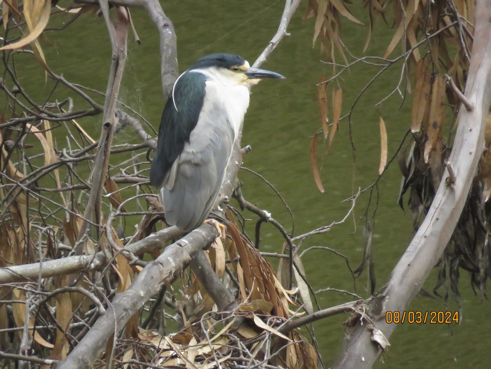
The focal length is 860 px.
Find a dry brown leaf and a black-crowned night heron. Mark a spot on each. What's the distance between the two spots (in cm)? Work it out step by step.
Dry brown leaf: at (436, 114), depth ≈ 156.6 cm
Black-crowned night heron: at (200, 135), depth ≈ 163.5 cm
Gap in the image plane ≈ 43.3 cm
Depth gap = 163.5 - 156.6 = 6.9 cm
Total distance = √(gap in the image plane² + depth gap²) = √(43.3² + 6.9²) = 43.8 cm
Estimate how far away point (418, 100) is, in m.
1.569
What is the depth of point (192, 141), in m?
1.631
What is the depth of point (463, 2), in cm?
162.0
